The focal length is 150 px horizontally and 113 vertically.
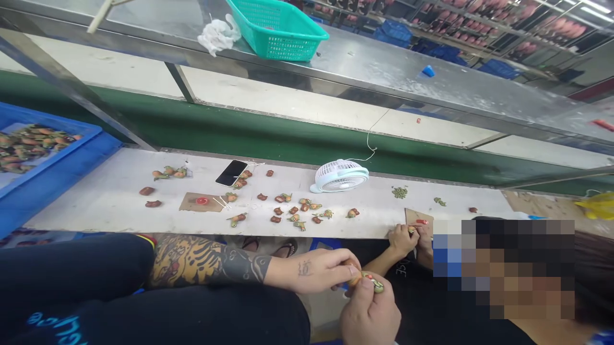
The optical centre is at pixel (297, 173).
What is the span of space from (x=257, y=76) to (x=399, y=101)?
14.00 inches

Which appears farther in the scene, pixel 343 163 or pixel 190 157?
pixel 190 157

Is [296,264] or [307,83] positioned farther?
[307,83]

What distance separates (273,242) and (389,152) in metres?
1.257

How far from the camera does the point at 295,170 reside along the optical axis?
738 mm

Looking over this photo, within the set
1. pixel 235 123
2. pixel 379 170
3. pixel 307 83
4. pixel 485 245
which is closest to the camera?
pixel 307 83

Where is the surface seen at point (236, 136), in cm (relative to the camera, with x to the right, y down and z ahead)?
(-31.8, -25.3, 77.9)

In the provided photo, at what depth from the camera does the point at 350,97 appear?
37.0 cm

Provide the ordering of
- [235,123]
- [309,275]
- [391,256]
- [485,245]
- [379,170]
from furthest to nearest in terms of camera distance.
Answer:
[379,170] > [235,123] > [391,256] > [485,245] > [309,275]

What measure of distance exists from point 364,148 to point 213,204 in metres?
0.901

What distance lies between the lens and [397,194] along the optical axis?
817mm

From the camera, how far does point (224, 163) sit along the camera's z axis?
674 mm

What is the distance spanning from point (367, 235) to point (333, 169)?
43.5cm

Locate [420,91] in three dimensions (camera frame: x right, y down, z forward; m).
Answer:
(0.304, -0.270, 0.370)

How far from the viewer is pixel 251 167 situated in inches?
27.69

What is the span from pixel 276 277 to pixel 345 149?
2.767ft

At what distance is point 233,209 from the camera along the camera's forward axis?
1.978ft

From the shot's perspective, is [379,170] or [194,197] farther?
[379,170]

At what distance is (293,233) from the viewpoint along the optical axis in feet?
1.979

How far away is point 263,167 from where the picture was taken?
0.712 metres

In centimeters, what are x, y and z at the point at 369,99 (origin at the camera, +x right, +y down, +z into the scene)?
(18.2, -24.8, 37.8)

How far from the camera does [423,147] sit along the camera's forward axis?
1134mm

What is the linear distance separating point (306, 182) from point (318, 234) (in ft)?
0.989
